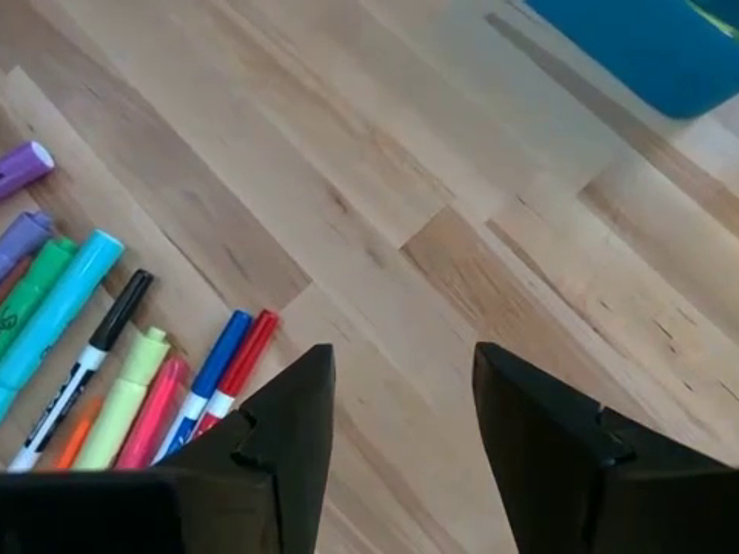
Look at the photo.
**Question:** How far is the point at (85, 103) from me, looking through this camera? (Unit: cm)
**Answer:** 30.1 centimetres or so.

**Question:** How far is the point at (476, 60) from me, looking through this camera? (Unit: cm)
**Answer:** 29.6 centimetres or so.

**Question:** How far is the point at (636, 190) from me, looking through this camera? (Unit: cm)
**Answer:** 27.8 centimetres or so.

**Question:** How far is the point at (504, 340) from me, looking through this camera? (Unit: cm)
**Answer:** 26.4 centimetres or so.

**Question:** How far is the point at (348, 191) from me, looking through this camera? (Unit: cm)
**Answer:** 28.4 centimetres or so.

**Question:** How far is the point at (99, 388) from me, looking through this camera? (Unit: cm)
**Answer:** 26.6 centimetres or so.

